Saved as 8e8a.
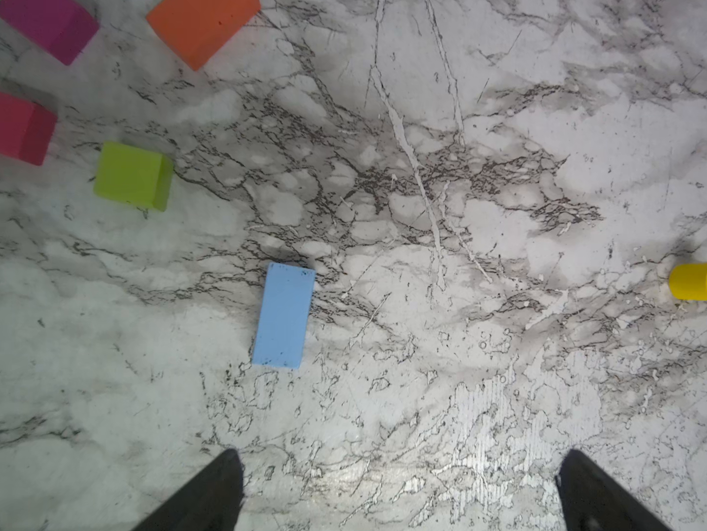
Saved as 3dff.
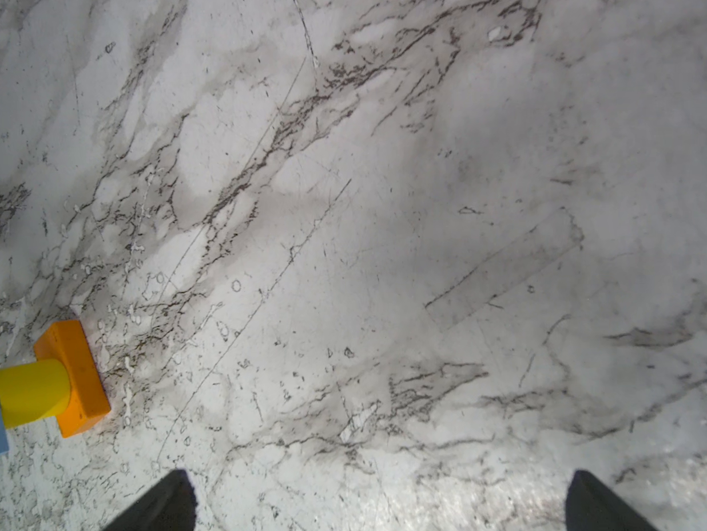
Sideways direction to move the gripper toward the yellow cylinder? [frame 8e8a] right
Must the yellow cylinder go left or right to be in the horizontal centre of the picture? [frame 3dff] right
